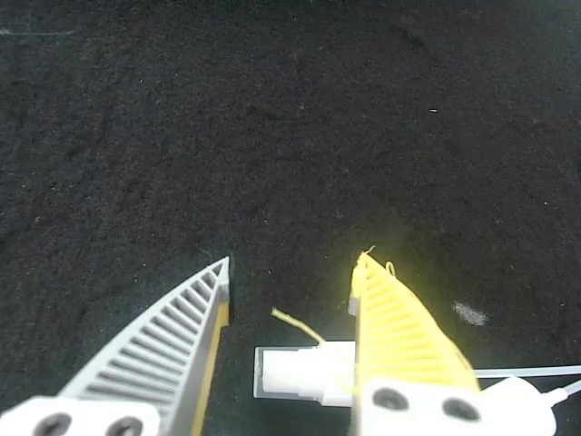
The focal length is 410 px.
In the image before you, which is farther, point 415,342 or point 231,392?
point 231,392

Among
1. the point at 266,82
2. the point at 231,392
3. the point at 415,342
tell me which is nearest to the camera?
the point at 415,342

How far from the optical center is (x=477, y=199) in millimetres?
204

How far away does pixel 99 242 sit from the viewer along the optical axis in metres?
0.171

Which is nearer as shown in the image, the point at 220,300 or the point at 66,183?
the point at 220,300

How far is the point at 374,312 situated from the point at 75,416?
0.067 metres

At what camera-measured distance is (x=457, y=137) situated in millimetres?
219

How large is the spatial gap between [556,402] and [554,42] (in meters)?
0.221

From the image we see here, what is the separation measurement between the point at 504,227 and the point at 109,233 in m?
0.181

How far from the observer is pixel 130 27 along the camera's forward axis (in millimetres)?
221

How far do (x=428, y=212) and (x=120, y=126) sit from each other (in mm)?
151

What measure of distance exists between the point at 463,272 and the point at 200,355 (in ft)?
0.437

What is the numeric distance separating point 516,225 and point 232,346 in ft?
0.479

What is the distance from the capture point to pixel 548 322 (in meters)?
0.181

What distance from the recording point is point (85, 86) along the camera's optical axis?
20.1 cm

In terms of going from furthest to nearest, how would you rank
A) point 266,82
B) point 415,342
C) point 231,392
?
1. point 266,82
2. point 231,392
3. point 415,342

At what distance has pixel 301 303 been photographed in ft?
0.562

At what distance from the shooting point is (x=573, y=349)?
17.7 cm

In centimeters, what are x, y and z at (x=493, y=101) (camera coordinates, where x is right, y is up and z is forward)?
(12.0, 6.2, 23.3)

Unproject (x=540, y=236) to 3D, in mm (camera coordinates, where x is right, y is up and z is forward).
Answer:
(126, -12, 200)

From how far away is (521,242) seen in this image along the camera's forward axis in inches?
7.75

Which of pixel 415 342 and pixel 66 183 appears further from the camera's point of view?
pixel 66 183

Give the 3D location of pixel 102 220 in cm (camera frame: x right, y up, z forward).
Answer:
(-7.5, -0.4, 17.5)
